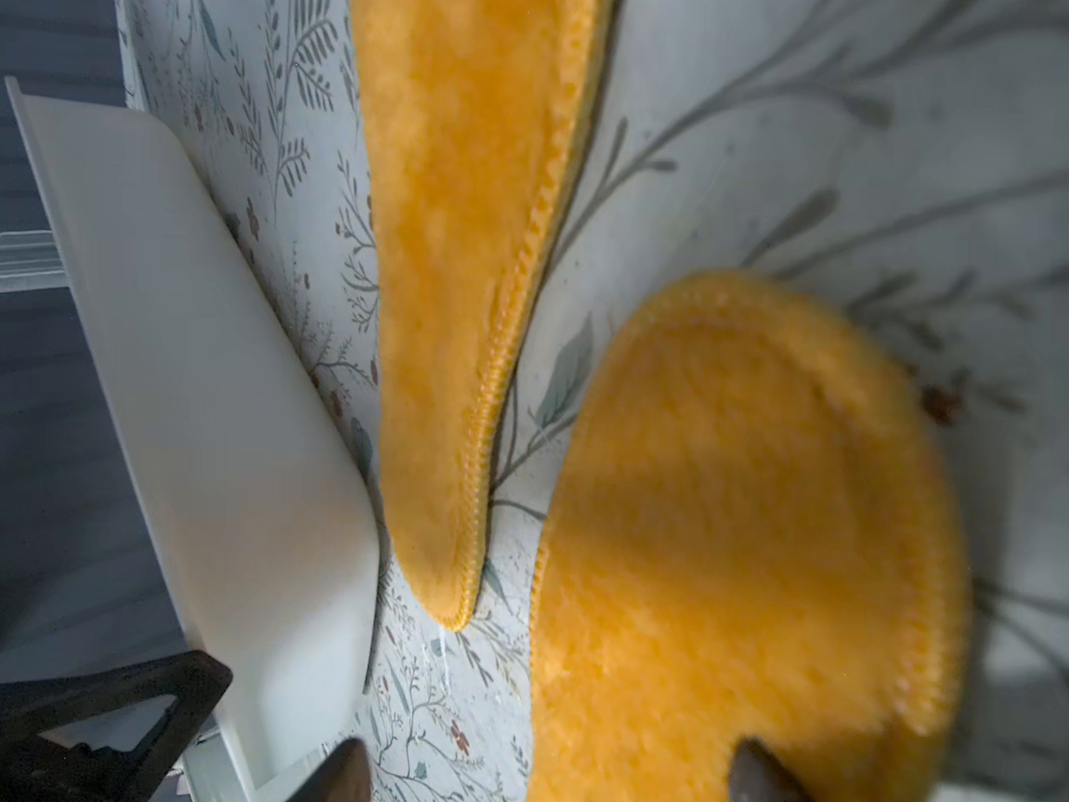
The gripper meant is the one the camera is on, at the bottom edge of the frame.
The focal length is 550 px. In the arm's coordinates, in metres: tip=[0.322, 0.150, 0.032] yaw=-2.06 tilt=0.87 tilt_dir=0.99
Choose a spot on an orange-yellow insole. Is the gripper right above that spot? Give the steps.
Orange-yellow insole: pixel (751, 587)
Going straight down, the gripper lands at: (632, 715)
Offset right in the image ≈ 0.019 m
Offset up in the image ≈ 0.036 m
Image right, in the arm's axes = (cos(yaw), sin(yaw)) = (cos(-2.06), sin(-2.06)) = (-0.470, -0.883)
Image up, in the arm's axes = (-sin(yaw), cos(yaw)) = (0.883, -0.470)
Move = offset right × image right + offset up × image up = 0.019 × (-0.470, -0.883) + 0.036 × (0.883, -0.470) = (0.023, -0.034) m
New position = tip + move = (0.322, 0.150) + (0.023, -0.034) = (0.345, 0.116) m
Distance to move = √(0.023² + (-0.034)²) = 0.041 m
Lined up (within 0.02 m)? 0.041 ≥ 0.02, so no
